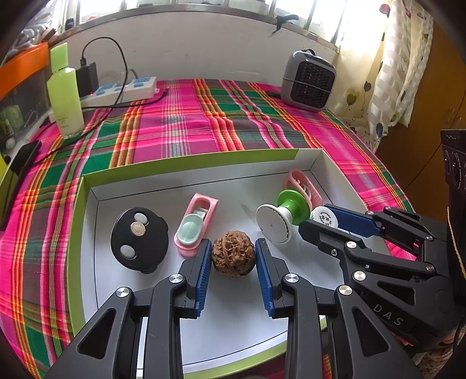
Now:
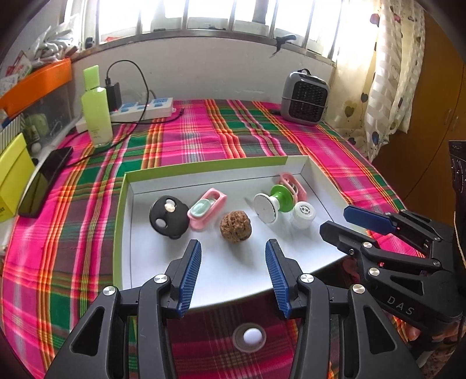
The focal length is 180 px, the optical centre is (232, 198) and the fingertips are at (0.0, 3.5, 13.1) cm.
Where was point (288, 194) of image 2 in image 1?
[303, 202]
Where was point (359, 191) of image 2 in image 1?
[371, 192]
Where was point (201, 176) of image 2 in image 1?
[185, 175]
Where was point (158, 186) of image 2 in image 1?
[129, 190]
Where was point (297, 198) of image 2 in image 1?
[311, 205]
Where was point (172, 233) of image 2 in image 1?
[145, 265]
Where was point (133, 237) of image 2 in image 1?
[98, 264]
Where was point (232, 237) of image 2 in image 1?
[228, 272]
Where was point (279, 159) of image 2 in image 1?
[286, 153]
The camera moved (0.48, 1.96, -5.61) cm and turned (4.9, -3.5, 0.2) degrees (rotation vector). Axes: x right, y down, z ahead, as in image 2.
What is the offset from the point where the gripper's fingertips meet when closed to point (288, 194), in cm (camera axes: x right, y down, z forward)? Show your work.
Match in image 1: (303, 202)
Lens distortion: small
With the camera's turn undone = (303, 202) rotated by (-4.9, 3.5, -0.2) degrees = (317, 218)
Disparity in x = 317 - 288 = 29 px
Pixels from centre = 317 - 232 = 85 px
Depth = (focal length * move right - pixels from centre * move ahead) / disparity = (180 * 0.48 - 85 * (-5.61)) / 29 = (86.4 - (-476.85)) / 29 = 563.25 / 29 = 19.4 cm
Right of the camera ~ 6.2 cm
Down from the camera ~ -0.4 cm
Offset = (right, down, depth) - fingertips = (6.2, -0.4, 19.4) - (0.0, 3.5, 13.1) = (6.2, -3.9, 6.3) cm
Between the fingers? no
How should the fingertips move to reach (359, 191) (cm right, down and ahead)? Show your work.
Match in image 1: (371, 192)
Lens distortion: too large to triangulate
Depth ~ 25.9 cm
Right of the camera ~ 22.3 cm
Down from the camera ~ -1.2 cm
Offset = (right, down, depth) - fingertips = (22.3, -1.2, 25.9) - (0.0, 3.5, 13.1) = (22.3, -4.7, 12.8) cm
Between the fingers? no
